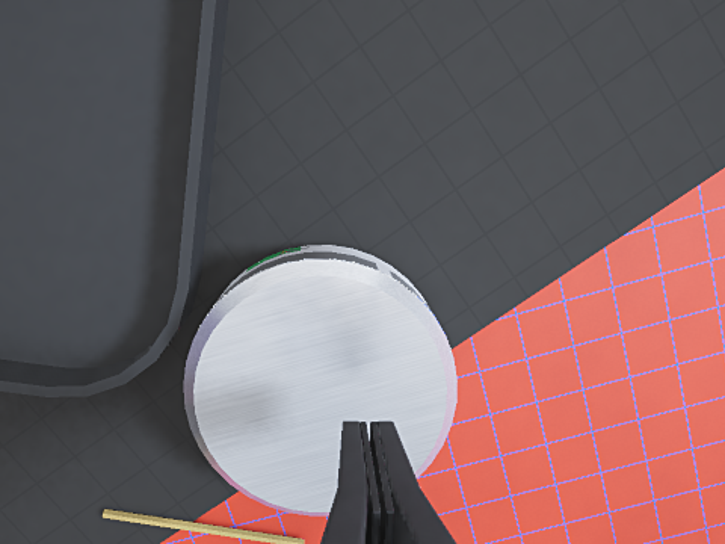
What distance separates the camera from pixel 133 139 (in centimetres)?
19.1

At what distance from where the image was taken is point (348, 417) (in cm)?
18.2

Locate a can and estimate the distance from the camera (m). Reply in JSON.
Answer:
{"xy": [314, 372], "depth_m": 0.178}

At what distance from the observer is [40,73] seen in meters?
0.185

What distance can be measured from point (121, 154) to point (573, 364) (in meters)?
0.175

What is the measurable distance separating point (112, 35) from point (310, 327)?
112mm

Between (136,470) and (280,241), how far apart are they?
0.103m

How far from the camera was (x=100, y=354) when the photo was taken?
0.675ft

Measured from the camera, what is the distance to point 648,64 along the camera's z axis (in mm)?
199

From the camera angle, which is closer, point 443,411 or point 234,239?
point 443,411

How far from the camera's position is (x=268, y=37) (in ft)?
0.624

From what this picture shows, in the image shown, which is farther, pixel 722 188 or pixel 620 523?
pixel 620 523

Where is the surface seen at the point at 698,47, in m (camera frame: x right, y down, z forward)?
(0.109, -0.073, 0.199)

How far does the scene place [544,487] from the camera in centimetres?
23.2

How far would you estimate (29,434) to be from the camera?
0.214 meters

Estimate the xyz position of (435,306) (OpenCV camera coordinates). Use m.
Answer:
(0.026, 0.012, 0.212)

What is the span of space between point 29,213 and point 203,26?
87mm
